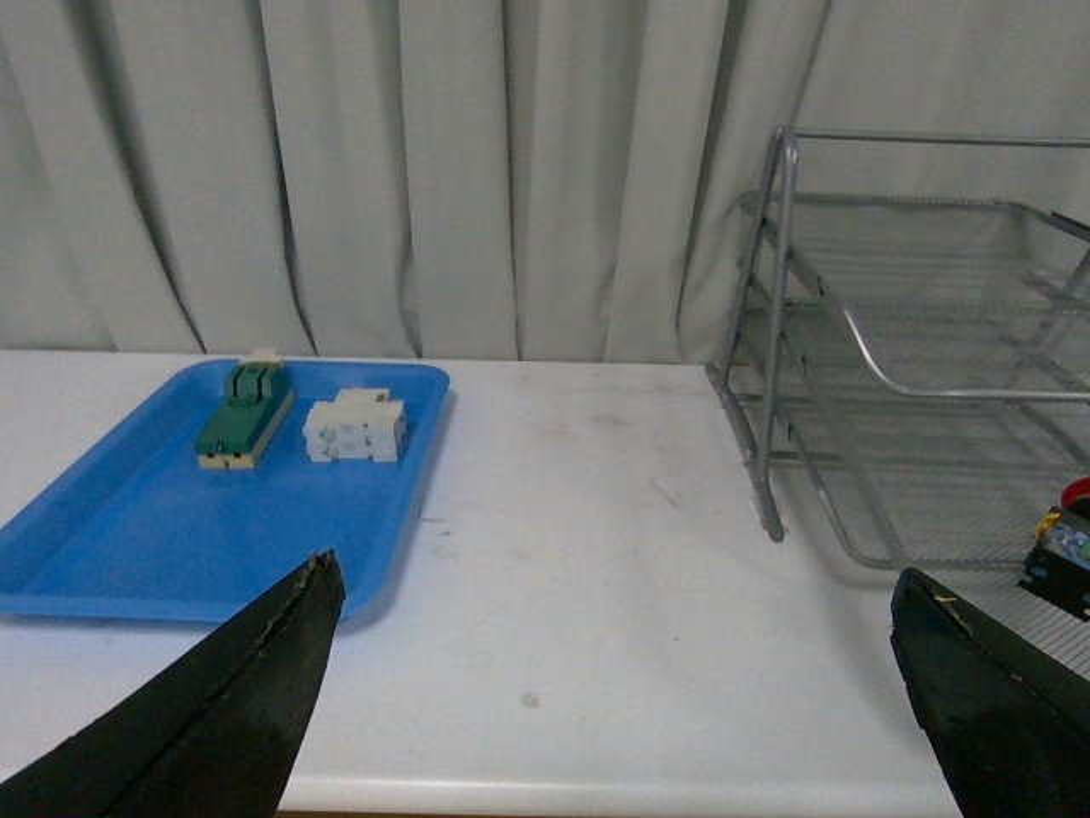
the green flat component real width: 6 centimeters
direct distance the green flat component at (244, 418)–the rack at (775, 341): 45 centimeters
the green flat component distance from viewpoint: 59 centimeters
